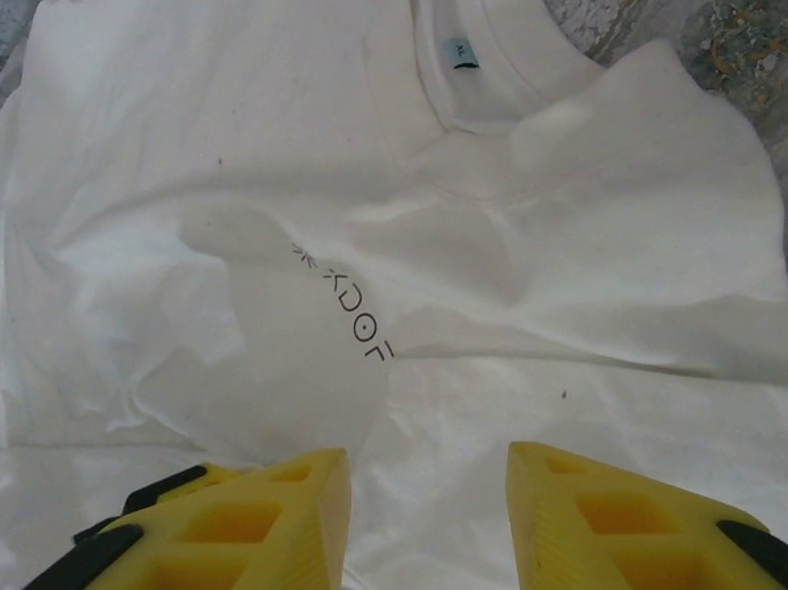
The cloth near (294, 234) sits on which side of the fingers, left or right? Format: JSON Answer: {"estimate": "left"}
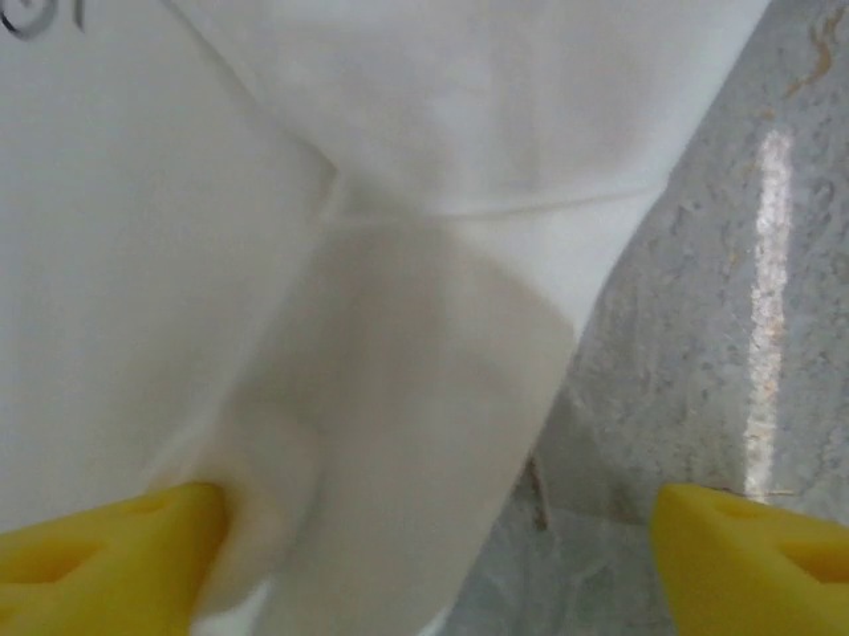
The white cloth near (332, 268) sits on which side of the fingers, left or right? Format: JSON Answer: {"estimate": "left"}
